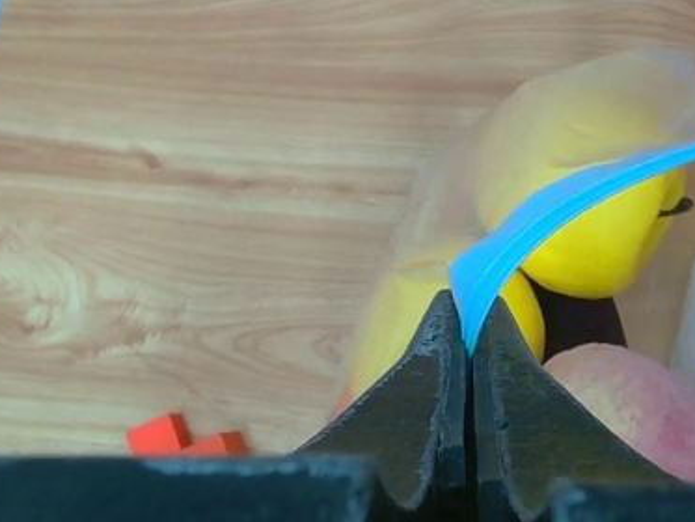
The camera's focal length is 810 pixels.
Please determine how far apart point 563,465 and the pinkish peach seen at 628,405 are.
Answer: About 6.3 inches.
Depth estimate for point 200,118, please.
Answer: About 18.0 inches.
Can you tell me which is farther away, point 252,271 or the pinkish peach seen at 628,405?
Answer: Point 252,271.
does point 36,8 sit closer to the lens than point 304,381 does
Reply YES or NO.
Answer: NO.
